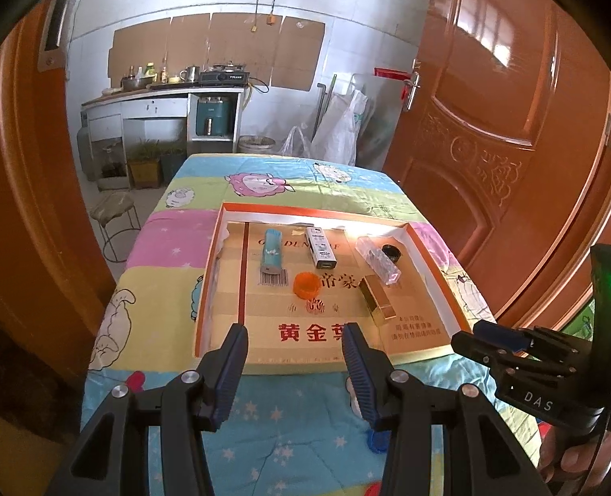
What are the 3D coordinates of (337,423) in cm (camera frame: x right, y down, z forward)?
(2.9, 14.9, 17.1)

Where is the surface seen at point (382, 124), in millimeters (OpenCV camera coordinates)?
(506, -819, 1422)

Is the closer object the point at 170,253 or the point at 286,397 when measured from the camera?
the point at 286,397

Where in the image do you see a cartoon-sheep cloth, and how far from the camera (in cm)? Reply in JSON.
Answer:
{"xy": [162, 306], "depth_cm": 22.1}

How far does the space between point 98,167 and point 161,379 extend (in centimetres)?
206.7

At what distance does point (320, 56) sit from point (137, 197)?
178.0cm

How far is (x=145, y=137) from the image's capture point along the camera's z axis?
4.947 ft

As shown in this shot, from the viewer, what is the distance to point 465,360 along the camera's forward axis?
0.239 m

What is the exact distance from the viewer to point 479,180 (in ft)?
1.892

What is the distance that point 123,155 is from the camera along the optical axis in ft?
4.505

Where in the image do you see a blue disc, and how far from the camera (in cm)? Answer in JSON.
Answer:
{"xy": [377, 443], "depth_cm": 15.5}

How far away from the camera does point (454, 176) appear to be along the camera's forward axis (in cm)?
68.1

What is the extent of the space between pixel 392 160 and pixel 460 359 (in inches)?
38.29

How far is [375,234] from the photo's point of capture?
0.394 m

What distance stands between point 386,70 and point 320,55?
59.5 cm

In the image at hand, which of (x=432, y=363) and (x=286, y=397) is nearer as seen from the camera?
(x=286, y=397)

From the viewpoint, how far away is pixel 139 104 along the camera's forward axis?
3.694 ft

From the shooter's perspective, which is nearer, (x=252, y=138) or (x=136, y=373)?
(x=136, y=373)

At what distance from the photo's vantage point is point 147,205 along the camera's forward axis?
1.392 metres
